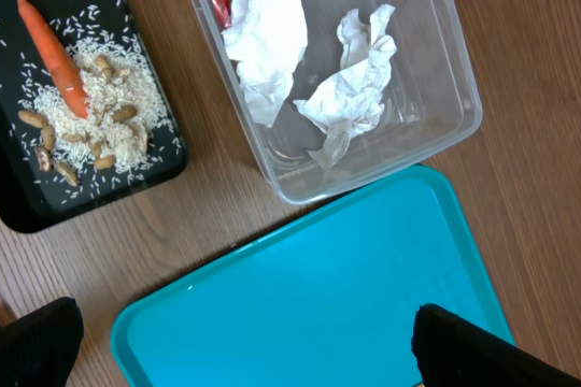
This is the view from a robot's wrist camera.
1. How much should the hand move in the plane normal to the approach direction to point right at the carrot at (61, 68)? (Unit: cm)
17cm left and 4cm up.
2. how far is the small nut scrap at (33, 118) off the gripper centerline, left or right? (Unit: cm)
21cm left.
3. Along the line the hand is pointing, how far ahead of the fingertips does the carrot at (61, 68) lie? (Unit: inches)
Approx. 11in.
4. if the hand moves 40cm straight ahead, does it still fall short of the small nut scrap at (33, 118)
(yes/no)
No.
